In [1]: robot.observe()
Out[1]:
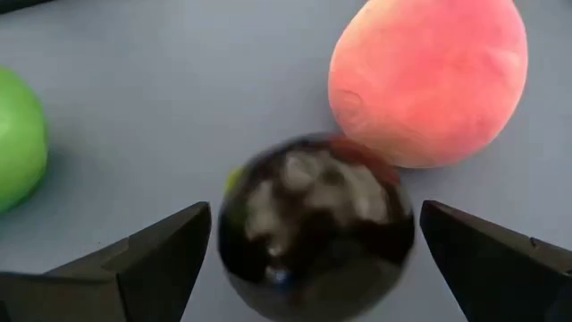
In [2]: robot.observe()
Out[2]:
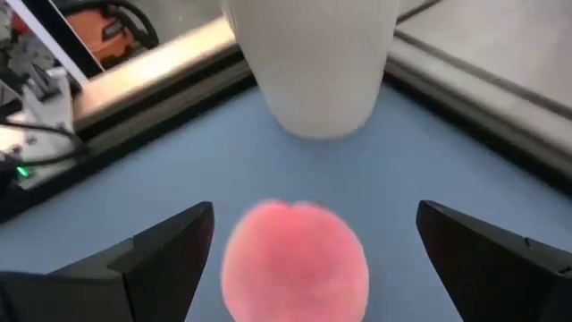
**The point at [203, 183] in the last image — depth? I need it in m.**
0.221 meters

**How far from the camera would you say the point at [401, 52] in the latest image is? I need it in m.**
0.266 meters

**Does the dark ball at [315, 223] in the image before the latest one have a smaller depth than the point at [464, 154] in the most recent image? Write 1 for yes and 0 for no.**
1

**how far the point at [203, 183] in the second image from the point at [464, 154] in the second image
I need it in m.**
0.188 meters

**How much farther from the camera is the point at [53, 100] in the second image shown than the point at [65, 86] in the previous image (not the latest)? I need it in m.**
0.122 meters

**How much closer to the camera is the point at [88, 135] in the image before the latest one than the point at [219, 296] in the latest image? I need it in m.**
0.024 meters

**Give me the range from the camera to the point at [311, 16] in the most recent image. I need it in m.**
0.138 meters

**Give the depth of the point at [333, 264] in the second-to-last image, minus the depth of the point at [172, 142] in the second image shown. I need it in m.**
-0.173 meters

